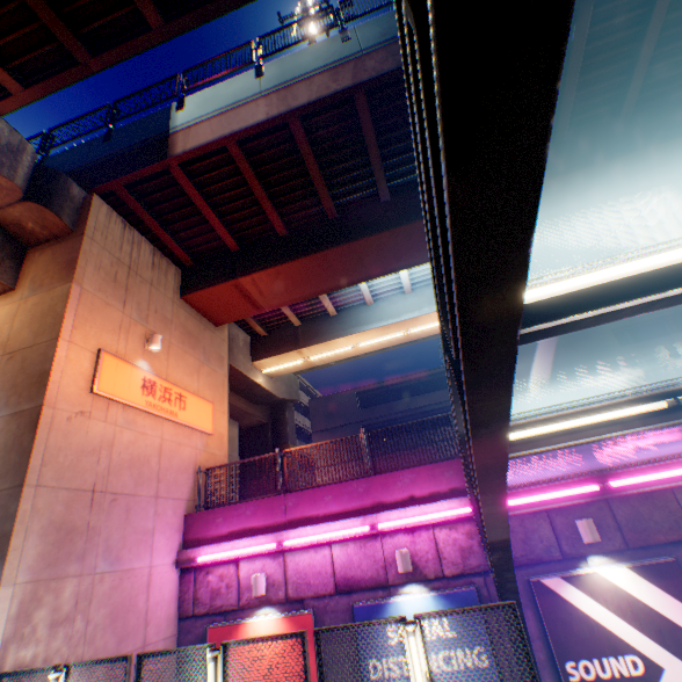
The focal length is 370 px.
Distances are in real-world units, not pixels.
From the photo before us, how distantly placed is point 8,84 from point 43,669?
35.7 ft

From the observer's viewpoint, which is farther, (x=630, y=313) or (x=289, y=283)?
(x=289, y=283)

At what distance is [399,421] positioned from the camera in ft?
103

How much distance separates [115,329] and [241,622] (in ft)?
24.9

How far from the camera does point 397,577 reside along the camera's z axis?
792 cm

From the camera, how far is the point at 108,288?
9.75 metres

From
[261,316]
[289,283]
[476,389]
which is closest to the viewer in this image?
[476,389]

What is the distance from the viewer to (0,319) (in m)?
9.00

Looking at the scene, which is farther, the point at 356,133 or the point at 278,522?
the point at 356,133

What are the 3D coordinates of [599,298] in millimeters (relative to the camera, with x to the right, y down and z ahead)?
(1777, -290, 2504)

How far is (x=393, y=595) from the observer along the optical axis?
7798mm

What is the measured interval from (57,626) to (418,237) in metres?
12.2

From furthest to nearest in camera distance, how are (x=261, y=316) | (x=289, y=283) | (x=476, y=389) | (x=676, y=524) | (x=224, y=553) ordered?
1. (x=261, y=316)
2. (x=289, y=283)
3. (x=224, y=553)
4. (x=676, y=524)
5. (x=476, y=389)

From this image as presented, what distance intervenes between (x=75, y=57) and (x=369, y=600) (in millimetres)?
12919

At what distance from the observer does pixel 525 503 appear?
7013 mm

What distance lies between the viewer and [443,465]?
28.4 ft

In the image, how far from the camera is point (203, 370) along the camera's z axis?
12815mm

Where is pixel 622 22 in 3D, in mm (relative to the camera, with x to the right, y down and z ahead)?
(6785, -7656, 8903)

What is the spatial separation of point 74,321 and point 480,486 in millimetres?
9033

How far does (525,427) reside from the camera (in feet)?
16.0

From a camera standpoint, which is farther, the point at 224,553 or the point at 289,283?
the point at 289,283

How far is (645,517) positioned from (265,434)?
55.3 feet

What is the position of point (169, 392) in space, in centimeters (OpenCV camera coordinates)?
(-487, 148, 1073)
